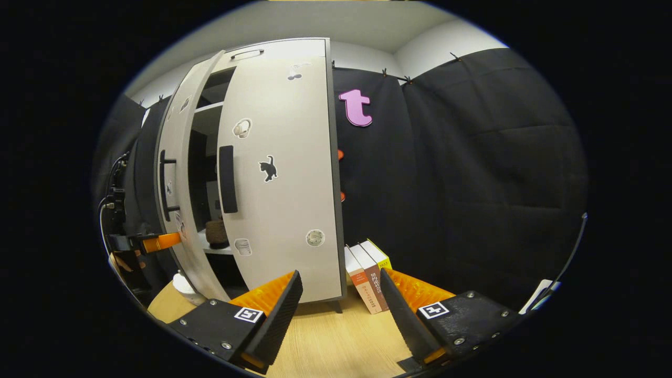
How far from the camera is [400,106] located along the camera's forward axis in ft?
3.200

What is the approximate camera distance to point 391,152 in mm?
947

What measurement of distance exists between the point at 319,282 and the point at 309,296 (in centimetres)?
7.1

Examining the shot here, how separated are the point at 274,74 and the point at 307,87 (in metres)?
0.108

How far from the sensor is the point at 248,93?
0.968 ft

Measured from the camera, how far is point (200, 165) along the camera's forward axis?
50.9 centimetres

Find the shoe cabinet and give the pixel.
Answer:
[284, 52]

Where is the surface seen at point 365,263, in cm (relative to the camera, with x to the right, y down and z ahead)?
(7.8, 21.5, 40.8)

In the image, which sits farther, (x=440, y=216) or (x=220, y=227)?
(x=440, y=216)

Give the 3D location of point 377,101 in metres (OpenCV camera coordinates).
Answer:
(0.269, -0.689, 0.939)

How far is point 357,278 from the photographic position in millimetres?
384

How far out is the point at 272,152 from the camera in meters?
0.323

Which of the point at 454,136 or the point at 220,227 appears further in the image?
the point at 454,136

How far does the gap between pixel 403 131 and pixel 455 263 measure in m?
0.986

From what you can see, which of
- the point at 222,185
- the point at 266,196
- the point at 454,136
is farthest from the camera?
the point at 454,136

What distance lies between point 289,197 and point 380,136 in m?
0.801

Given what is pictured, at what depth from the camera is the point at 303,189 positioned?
352 mm

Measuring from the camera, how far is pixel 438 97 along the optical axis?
76.8cm
